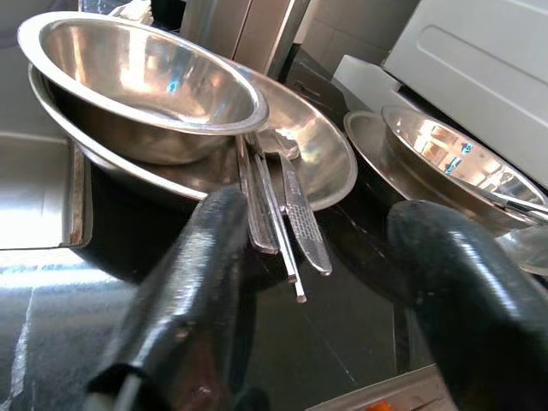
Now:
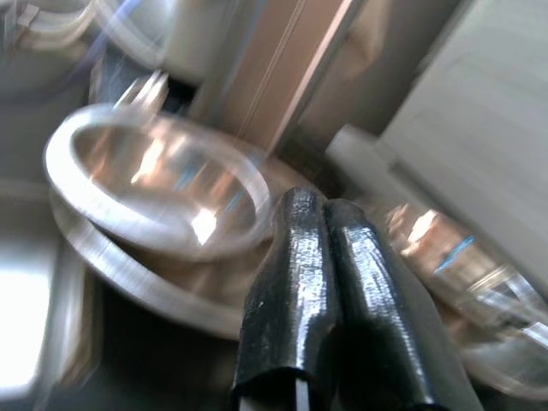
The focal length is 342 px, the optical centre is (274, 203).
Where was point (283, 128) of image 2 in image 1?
[279, 43]
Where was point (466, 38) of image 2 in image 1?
out of view
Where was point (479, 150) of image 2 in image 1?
[491, 59]
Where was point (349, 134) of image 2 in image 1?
[355, 59]
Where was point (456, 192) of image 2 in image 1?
[465, 108]
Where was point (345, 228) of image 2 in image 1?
on the gripper
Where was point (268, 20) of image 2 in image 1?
out of view
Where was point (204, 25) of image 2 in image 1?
out of view
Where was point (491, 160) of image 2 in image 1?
[503, 69]
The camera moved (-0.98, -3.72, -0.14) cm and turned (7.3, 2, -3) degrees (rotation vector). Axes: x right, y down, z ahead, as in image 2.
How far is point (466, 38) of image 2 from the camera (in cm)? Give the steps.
Match in image 1: out of view, so can't triangulate
Depth ≈ 46.7 cm
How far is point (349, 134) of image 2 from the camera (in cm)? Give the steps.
Match in image 1: (355, 59)
Lens distortion: small
Corrected for the turn = (355, 59) rotated by (-7.3, -2, 3) degrees = (345, 113)
Shift in y = 113 - 134 = -21 px
Pixels from centre = 113 - 203 = -90 px
Depth = (focal length × move down - pixels from centre × move ahead) / shift = (342 × (-3.72) - (-90) × (-0.14)) / (-21) = (-1272.24 - 12.6) / (-21) = -1284.84 / (-21) = 61.2 cm
